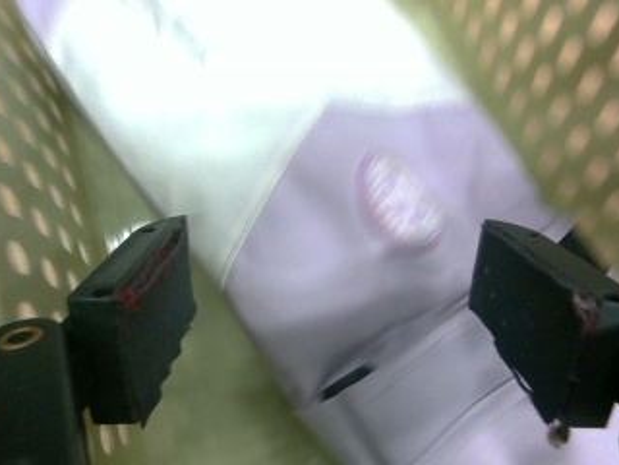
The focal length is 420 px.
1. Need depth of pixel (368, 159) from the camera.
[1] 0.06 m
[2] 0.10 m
2
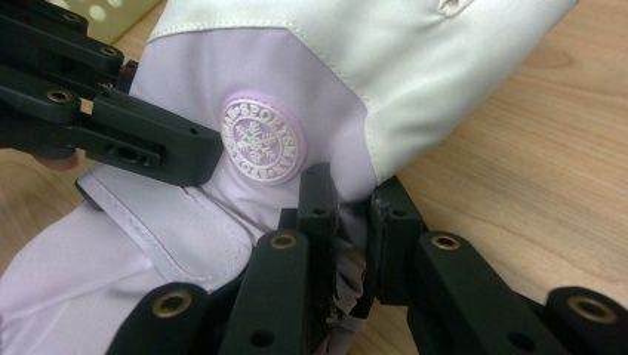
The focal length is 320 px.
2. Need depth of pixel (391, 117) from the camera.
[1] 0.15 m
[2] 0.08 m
2
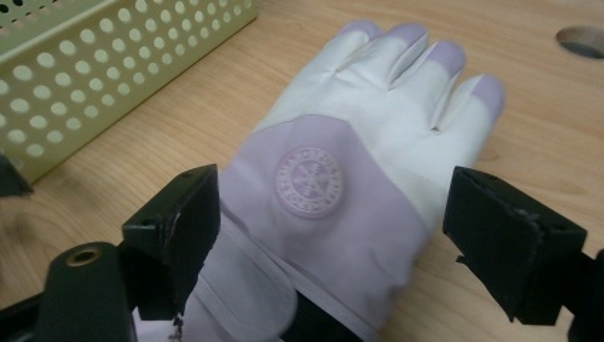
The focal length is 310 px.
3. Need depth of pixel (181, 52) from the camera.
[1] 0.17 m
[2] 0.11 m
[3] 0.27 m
3
